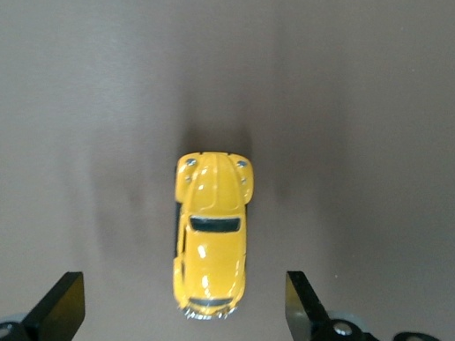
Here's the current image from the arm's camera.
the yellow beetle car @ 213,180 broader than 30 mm yes
